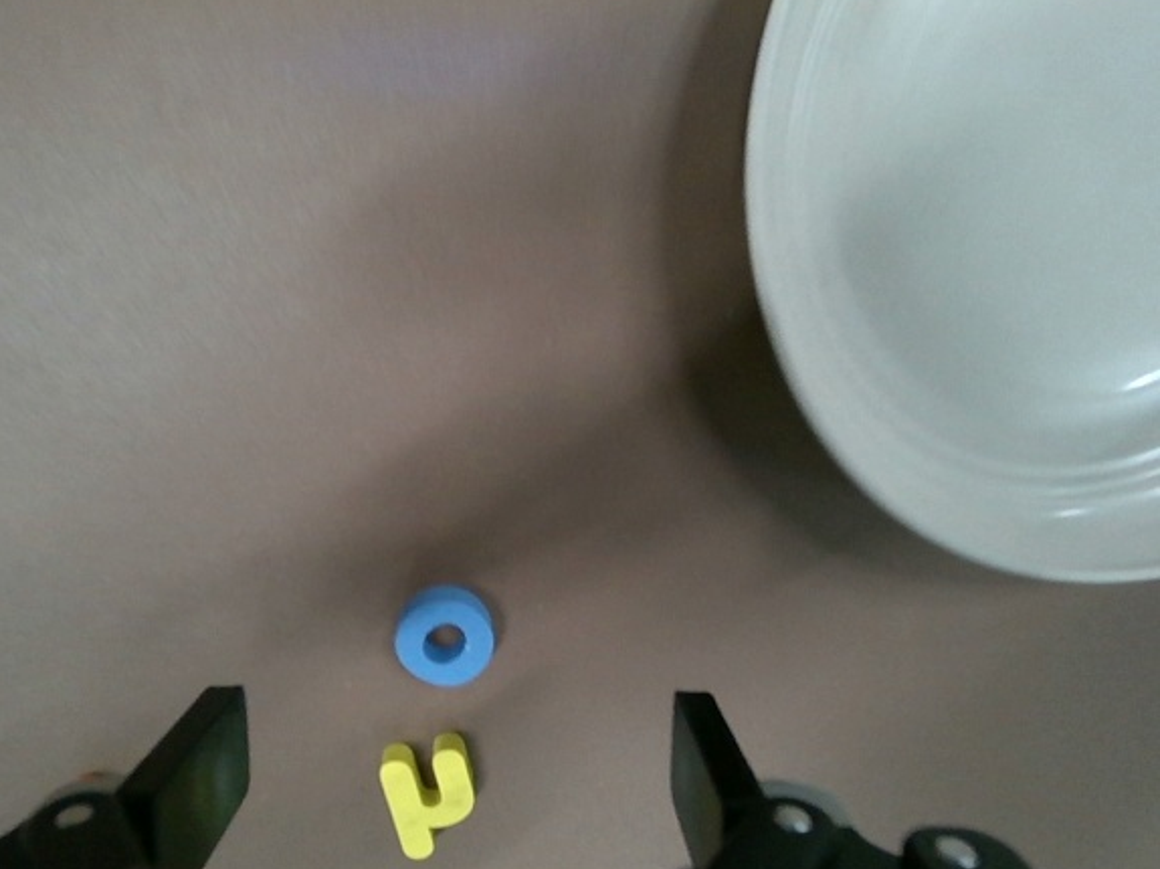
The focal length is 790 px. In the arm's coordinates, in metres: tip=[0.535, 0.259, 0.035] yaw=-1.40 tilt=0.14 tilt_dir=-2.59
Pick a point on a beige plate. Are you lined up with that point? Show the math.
Beige plate: pixel (958, 245)
Spot straight below the gripper: (466, 628)
Gap right in the picture ≈ 0.119 m
Gap up in the picture ≈ 0.093 m
Picture right, in the arm's axes = (cos(yaw), sin(yaw)) = (cos(-1.40), sin(-1.40)) = (0.170, -0.985)
Picture up, in the arm's axes = (-sin(yaw), cos(yaw)) = (0.985, 0.170)
Move = gap right · picture right + gap up · picture up = 0.119 · (0.170, -0.985) + 0.093 · (0.985, 0.170) = (0.112, -0.101) m
New position = tip + move = (0.535, 0.259) + (0.112, -0.101) = (0.647, 0.158) m
Distance to move = √(0.112² + (-0.101)²) = 0.151 m
Lined up (within 0.02 m)? 0.151 ≥ 0.02, so no
